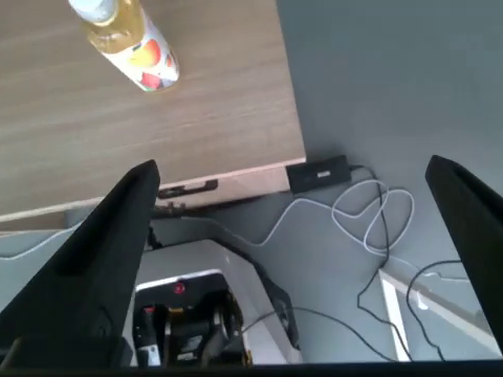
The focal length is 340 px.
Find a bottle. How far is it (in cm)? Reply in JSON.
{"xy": [124, 35], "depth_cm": 35.1}
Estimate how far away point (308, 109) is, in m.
1.207
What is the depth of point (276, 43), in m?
0.474
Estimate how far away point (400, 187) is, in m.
1.173
